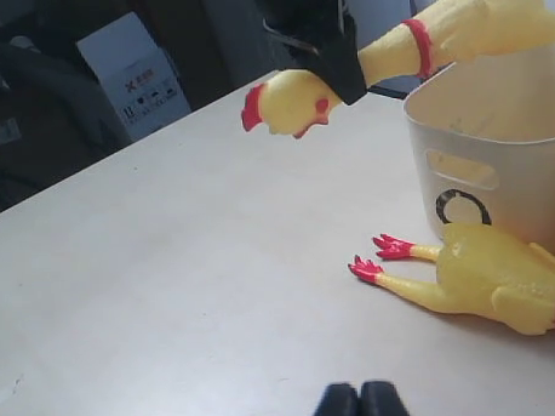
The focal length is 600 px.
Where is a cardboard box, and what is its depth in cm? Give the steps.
Position in the image: (132, 66)
Edges: (103, 91), (169, 59)
Size in pixels = √((169 - 103)² + (91 - 59)²) = 73 px
Actual size ≈ 21.7 cm
Distance from the camera = focal length · actual size / size in pixels = 600 · 21.7 / 73 = 178.4 cm
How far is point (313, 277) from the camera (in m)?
0.622
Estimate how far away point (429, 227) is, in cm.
64.6
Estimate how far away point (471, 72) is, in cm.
63.1
